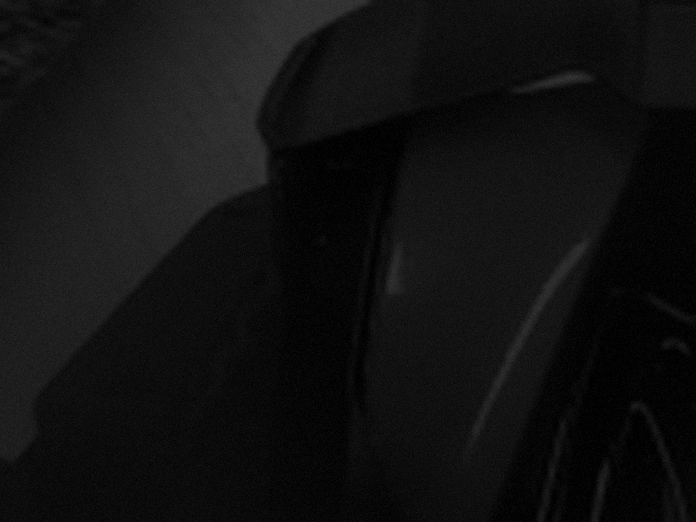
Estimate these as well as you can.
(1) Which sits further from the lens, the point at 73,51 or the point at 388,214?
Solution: point at 73,51
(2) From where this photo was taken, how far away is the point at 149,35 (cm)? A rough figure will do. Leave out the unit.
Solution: 13
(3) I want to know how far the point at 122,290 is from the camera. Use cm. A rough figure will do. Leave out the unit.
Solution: 12
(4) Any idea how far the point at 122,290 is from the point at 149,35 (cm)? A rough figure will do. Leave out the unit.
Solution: 3
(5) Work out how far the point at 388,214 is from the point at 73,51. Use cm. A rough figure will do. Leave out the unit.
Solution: 7
